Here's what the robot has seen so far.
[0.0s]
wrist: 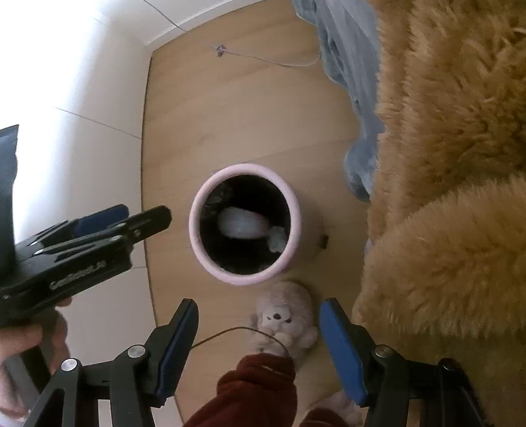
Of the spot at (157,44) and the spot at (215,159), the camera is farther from the spot at (157,44).
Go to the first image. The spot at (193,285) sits 622mm from the camera.
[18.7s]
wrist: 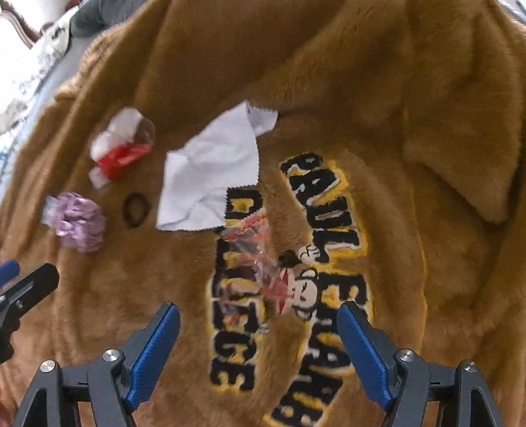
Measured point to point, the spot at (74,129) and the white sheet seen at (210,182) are 216mm apart.
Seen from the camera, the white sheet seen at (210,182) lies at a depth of 215mm.
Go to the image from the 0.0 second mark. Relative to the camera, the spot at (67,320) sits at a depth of 392mm.
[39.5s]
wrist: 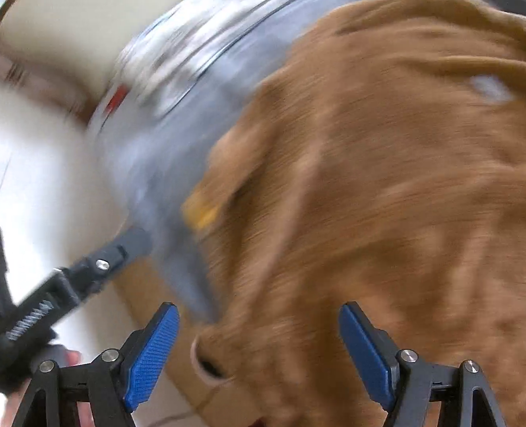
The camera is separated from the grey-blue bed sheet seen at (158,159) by 351mm.
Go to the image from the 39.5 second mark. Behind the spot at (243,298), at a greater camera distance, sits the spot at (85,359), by 377mm.
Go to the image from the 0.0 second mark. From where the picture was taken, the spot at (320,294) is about 504mm away.
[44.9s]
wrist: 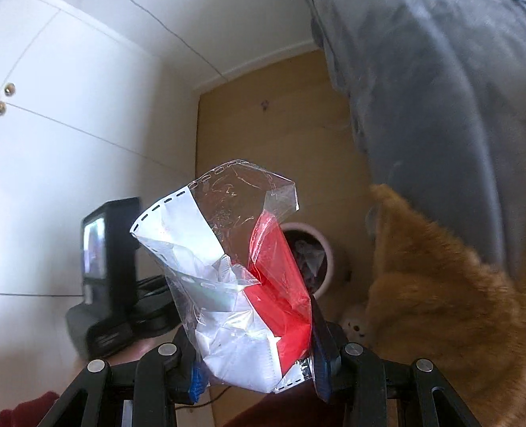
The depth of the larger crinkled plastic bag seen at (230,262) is 88mm.
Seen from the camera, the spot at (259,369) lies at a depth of 73mm.
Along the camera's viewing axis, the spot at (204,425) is 653mm out.
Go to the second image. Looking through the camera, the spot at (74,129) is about 235mm away.
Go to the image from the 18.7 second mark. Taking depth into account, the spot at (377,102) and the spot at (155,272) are 245mm apart.
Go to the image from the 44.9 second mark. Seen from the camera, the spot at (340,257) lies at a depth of 618mm.
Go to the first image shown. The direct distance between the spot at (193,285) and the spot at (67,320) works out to 353mm.
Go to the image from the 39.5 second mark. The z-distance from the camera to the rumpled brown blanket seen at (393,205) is 198mm.
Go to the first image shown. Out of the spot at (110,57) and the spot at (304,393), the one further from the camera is the spot at (110,57).
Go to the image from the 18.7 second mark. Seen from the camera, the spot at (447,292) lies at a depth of 153mm.
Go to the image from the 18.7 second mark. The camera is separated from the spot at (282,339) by 173mm.
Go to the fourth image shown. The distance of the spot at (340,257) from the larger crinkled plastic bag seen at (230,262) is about 581mm.
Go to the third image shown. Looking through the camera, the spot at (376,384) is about 63mm away.
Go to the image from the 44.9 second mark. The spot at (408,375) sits 60mm from the camera.
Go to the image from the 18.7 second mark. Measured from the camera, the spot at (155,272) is 205mm away.
